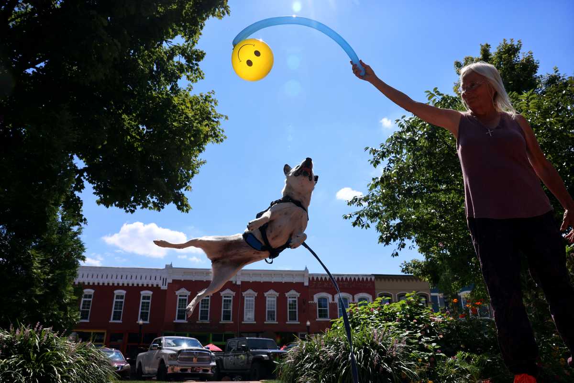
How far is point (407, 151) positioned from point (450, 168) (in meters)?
1.22

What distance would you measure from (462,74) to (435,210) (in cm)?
947

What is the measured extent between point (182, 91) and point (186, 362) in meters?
8.54

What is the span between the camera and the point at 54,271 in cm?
1543

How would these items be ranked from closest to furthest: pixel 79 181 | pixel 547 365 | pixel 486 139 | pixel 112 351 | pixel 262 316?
pixel 486 139, pixel 547 365, pixel 79 181, pixel 112 351, pixel 262 316

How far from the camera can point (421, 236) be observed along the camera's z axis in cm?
1170

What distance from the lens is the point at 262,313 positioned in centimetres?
2791

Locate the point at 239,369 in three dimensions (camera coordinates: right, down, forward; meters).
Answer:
(-1.62, 6.09, 12.77)

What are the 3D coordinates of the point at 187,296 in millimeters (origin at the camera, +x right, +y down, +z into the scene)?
(-7423, 7779, 27703)

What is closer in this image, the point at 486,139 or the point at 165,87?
the point at 486,139

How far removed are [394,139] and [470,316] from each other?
506 centimetres

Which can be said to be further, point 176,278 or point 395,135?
point 176,278

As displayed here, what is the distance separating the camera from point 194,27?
11.4 metres

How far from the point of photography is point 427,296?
30.0m

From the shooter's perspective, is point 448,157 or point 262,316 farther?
point 262,316

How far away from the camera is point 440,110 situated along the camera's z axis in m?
2.17

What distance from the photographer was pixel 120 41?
8820 millimetres

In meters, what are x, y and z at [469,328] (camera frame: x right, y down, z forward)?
(3.15, 2.36, 6.41)

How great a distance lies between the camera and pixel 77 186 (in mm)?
10656

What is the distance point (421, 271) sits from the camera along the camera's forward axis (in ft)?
48.1

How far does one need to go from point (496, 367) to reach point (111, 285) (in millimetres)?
27262

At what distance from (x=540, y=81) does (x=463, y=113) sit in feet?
45.6

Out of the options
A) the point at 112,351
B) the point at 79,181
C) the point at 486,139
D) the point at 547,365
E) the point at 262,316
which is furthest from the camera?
the point at 262,316
